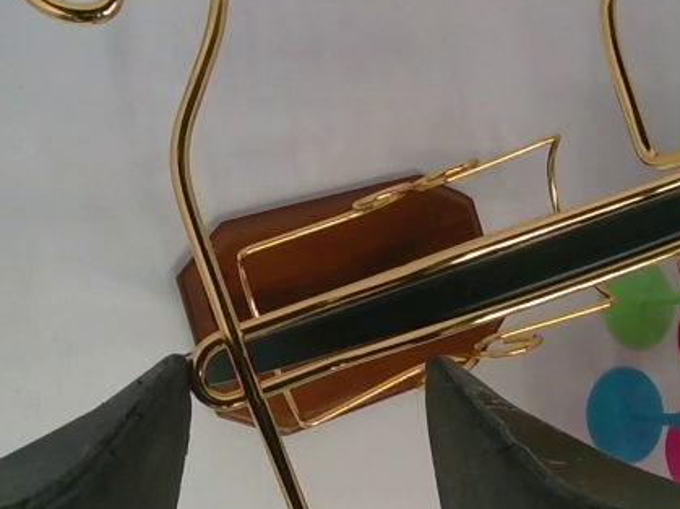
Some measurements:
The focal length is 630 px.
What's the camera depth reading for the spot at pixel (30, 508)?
about 64 mm

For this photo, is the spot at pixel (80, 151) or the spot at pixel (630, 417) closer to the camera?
the spot at pixel (80, 151)

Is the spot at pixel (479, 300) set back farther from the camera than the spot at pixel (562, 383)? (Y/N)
N

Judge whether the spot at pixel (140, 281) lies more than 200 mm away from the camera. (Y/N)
Y

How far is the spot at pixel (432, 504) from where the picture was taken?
about 424 mm

